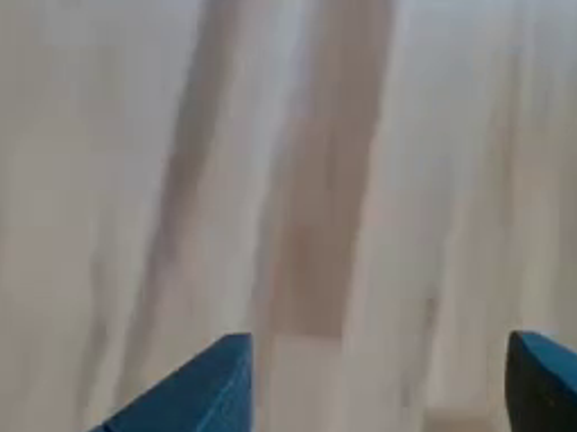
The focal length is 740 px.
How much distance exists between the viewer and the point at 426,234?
13.15 inches

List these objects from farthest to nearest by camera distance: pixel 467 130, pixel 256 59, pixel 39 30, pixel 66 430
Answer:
1. pixel 467 130
2. pixel 256 59
3. pixel 39 30
4. pixel 66 430

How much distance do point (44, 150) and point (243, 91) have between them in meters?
0.085

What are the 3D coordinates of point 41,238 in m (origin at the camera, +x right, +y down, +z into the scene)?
(-0.093, 0.009, 0.282)

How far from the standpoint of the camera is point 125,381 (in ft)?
0.929

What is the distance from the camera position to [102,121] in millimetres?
297

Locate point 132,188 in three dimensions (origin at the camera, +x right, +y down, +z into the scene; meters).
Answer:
(-0.062, -0.011, 0.296)

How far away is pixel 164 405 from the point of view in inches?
3.13

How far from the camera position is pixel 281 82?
1.062 ft

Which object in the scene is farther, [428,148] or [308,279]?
[428,148]

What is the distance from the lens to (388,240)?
327 millimetres

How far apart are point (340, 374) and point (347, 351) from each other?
10mm

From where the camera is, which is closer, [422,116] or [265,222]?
[265,222]

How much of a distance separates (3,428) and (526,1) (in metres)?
0.311

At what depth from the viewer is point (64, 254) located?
0.931ft

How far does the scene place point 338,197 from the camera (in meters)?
0.323

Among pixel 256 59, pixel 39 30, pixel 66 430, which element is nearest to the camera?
pixel 66 430

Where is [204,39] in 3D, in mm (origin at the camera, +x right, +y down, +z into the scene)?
(-35, -75, 316)

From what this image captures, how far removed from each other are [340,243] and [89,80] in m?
0.124

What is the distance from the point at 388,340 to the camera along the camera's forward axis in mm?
319

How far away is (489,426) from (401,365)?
0.052 metres

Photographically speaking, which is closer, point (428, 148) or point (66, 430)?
point (66, 430)

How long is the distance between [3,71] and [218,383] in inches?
9.39
